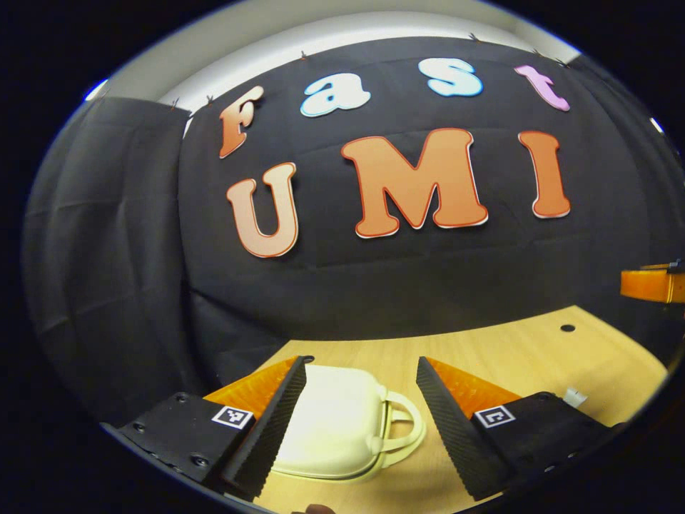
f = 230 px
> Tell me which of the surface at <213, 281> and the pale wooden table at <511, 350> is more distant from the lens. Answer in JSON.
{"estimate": "surface at <213, 281>"}
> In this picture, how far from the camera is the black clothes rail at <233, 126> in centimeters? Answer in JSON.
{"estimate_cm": null}
